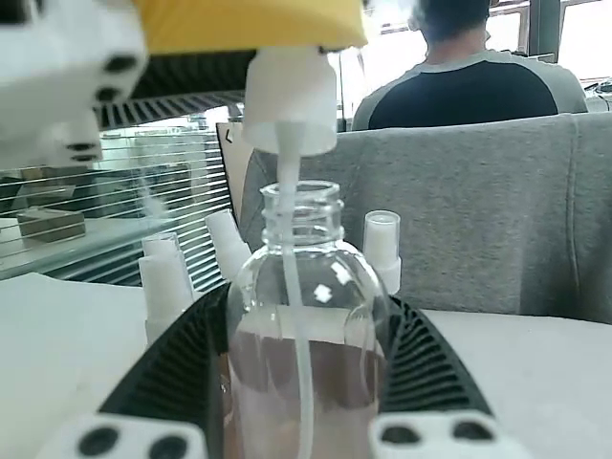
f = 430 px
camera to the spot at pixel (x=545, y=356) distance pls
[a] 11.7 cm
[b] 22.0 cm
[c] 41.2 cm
[c] 41.2 cm
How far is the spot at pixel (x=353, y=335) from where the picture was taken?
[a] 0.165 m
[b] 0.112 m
[b] 0.112 m
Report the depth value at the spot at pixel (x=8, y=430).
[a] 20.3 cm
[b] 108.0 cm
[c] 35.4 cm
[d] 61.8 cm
[c] 35.4 cm
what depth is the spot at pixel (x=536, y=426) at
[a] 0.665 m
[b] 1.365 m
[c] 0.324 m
[c] 0.324 m
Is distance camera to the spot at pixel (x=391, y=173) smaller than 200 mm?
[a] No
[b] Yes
[a] No
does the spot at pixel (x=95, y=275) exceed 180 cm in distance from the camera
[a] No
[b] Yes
[a] No
